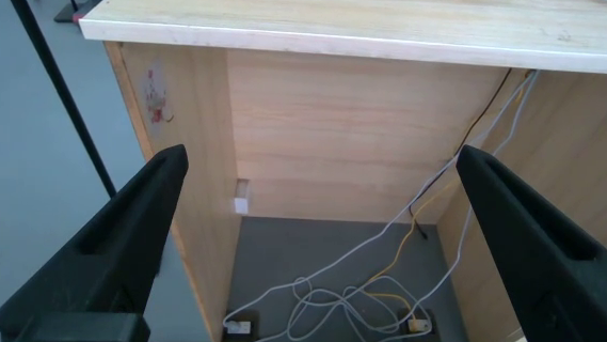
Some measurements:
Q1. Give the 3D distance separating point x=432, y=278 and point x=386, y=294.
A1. Going straight from point x=432, y=278 to point x=386, y=294 covers 18 centimeters.

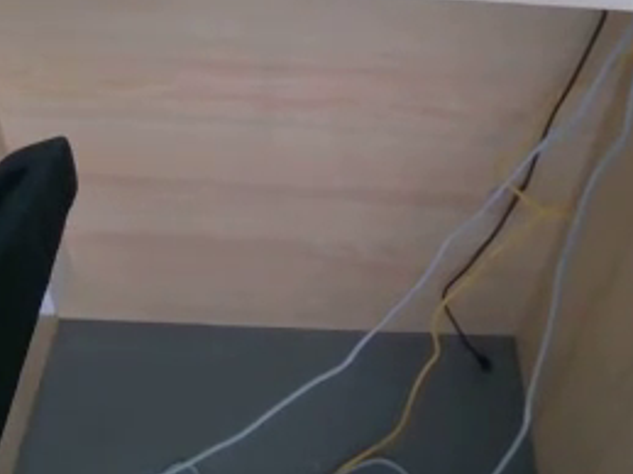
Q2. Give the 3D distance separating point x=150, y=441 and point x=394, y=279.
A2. Going straight from point x=150, y=441 to point x=394, y=279 covers 42 centimeters.

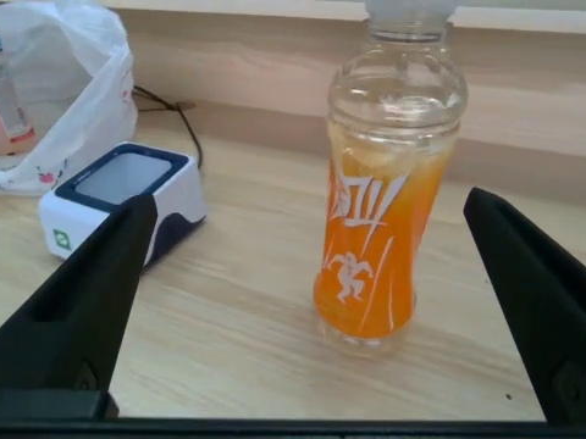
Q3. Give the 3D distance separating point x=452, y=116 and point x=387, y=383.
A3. Going straight from point x=452, y=116 to point x=387, y=383 covers 17 centimeters.

